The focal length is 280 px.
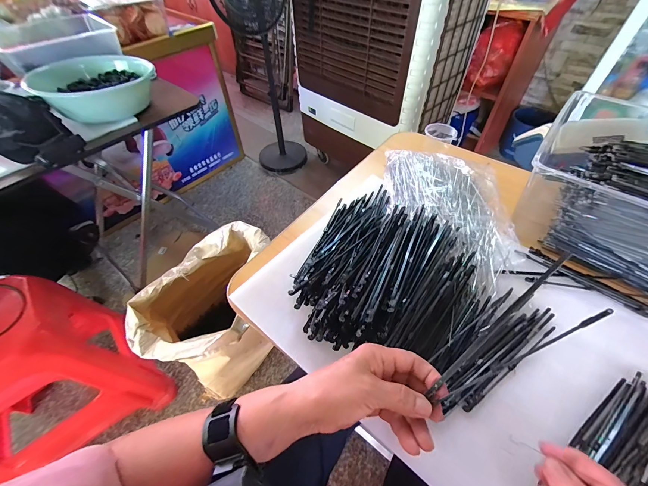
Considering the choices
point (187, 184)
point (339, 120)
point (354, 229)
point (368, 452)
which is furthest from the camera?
point (187, 184)

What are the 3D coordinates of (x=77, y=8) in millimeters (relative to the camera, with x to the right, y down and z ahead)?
(-928, -886, 1070)

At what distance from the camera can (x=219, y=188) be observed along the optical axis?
1.680 meters

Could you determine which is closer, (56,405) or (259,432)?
(259,432)

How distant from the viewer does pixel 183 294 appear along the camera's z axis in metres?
0.897

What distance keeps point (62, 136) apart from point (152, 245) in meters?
0.734

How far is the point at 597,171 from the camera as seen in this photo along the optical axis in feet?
1.469

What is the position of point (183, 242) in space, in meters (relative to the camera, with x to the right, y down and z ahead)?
(-0.711, -0.003, 1.436)

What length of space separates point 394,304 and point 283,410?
17.5cm

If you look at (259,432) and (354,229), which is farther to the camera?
(354,229)

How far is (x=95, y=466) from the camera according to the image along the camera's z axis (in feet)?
0.820

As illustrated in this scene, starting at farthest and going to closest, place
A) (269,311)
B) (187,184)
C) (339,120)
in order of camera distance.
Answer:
(187,184) > (339,120) > (269,311)

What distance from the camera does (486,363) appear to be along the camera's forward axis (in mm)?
343

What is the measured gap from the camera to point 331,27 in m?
1.125

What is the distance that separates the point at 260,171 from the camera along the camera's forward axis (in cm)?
173.8

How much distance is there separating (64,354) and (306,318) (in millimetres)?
669

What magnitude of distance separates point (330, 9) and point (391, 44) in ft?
0.971

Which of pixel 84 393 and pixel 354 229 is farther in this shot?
pixel 84 393

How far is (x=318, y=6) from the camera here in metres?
1.091

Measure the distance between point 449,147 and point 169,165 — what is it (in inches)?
54.75

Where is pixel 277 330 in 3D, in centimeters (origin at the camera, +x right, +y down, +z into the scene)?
(-6.4, 12.0, 39.0)

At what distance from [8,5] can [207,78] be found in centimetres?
66.2

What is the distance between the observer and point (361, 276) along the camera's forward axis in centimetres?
37.1
